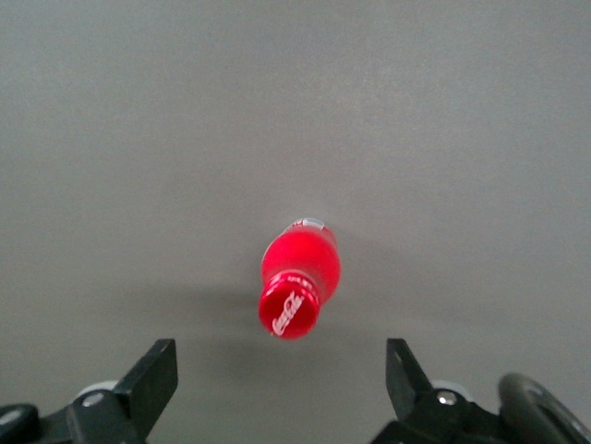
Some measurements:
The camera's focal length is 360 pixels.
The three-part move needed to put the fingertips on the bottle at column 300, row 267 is 0.4 inches to the right, 1.2 inches up and 0.6 inches forward.
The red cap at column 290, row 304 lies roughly 0.8 inches from the fingertips.
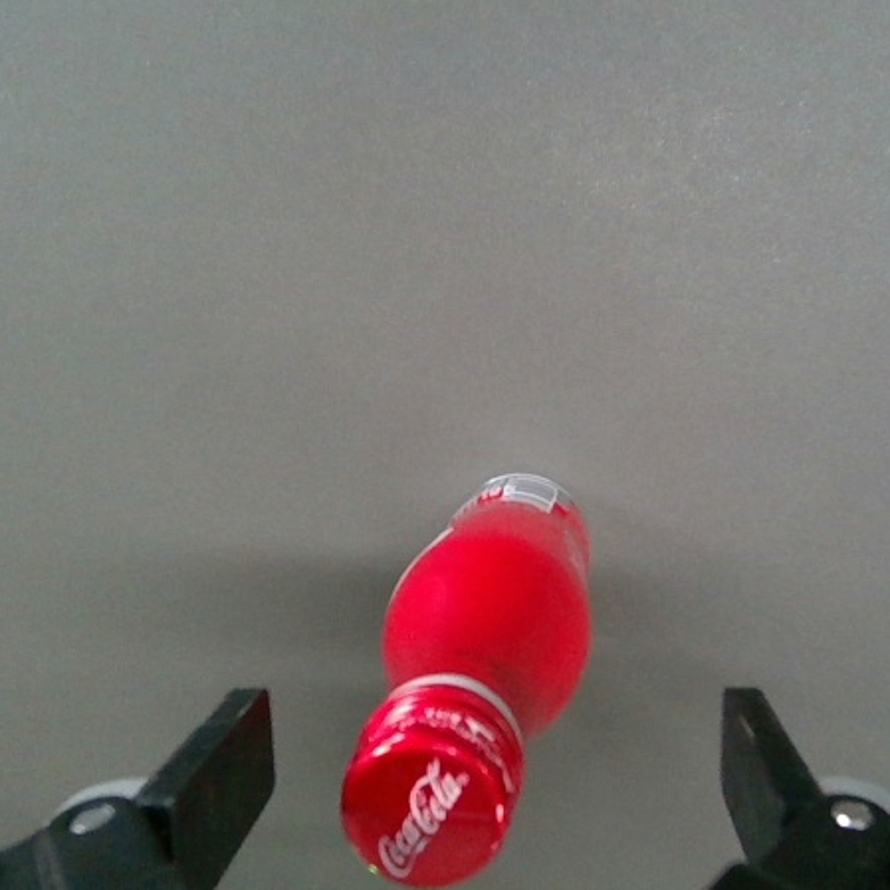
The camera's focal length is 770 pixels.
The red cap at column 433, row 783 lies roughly 2.0 inches from the fingertips.
